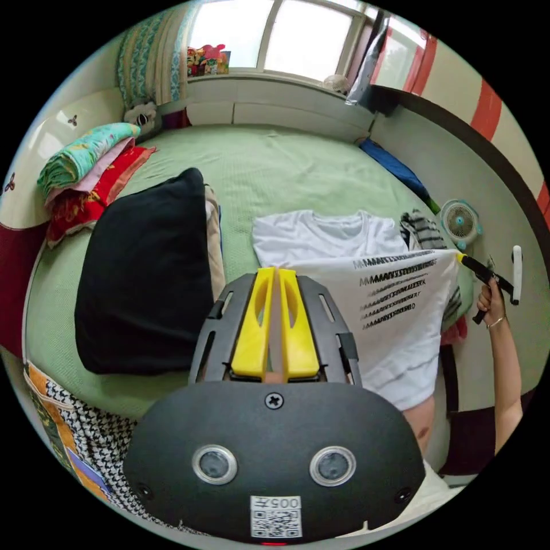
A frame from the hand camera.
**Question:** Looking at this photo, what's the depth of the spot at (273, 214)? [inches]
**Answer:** 14.2 inches.

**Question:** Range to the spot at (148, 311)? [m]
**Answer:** 0.171 metres.

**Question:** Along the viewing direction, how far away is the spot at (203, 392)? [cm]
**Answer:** 4.6 centimetres.

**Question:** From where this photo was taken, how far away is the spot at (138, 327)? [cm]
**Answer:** 15.8 centimetres.

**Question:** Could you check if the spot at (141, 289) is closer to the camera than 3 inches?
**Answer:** No.

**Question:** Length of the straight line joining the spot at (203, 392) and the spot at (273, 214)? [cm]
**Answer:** 36.8 centimetres.

